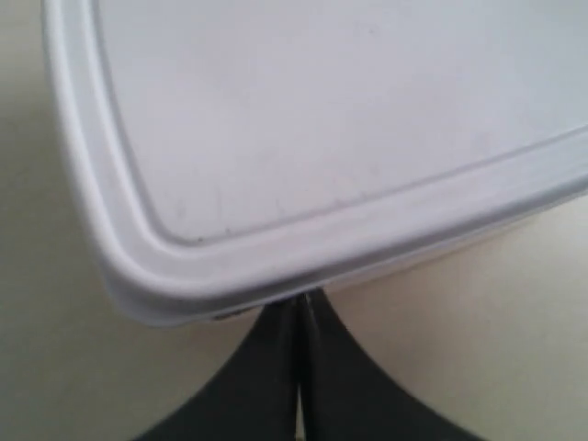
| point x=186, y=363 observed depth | 0.154 m |
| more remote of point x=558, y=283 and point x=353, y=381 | Point x=558, y=283 |
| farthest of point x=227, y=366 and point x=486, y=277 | Point x=486, y=277 |
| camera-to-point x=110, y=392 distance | 0.149 m |
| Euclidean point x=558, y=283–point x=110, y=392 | 0.166 m |
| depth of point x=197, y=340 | 0.157 m |
